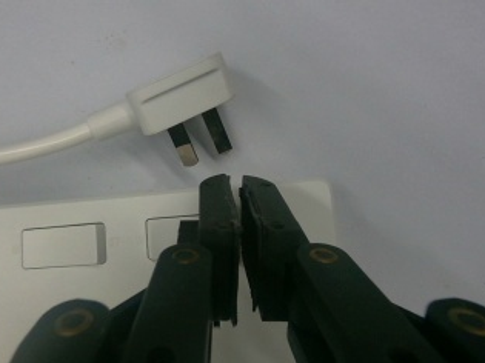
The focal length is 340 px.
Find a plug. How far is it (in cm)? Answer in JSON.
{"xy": [183, 96], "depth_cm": 10.7}
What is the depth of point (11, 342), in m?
0.11
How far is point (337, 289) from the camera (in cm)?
6.0
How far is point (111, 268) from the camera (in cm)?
11.2
